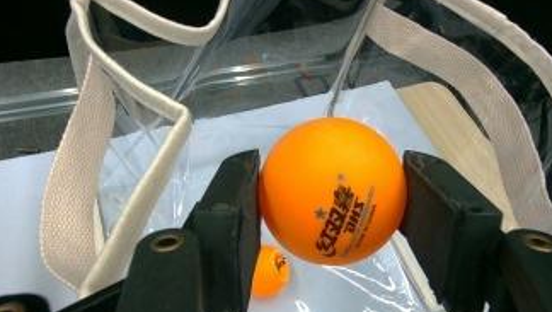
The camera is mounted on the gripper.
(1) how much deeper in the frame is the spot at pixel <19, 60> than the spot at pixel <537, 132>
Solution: 0.976m
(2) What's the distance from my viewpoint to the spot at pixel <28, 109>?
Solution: 1.171m
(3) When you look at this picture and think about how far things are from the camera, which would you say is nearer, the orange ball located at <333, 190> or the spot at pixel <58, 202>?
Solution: the orange ball located at <333, 190>
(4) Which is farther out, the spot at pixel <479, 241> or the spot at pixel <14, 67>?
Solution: the spot at pixel <14, 67>
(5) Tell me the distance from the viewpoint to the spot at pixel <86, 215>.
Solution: 0.188m
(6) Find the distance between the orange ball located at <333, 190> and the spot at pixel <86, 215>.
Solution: 0.154m
